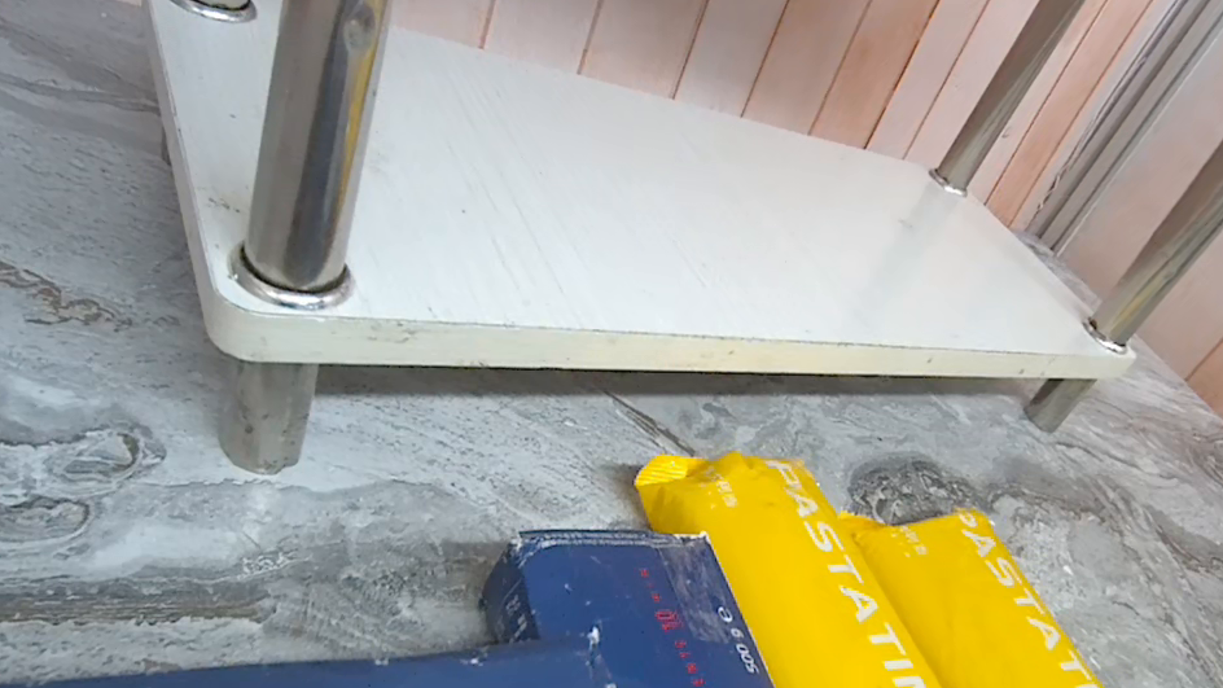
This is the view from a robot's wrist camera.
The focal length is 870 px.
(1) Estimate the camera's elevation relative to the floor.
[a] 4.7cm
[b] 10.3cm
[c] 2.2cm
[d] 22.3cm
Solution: [d]
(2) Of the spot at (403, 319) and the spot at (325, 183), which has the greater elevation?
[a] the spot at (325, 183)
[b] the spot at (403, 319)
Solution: [a]
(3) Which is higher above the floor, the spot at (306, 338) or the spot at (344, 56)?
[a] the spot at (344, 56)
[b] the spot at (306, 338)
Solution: [a]
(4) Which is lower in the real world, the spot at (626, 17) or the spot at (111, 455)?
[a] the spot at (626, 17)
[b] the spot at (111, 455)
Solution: [b]
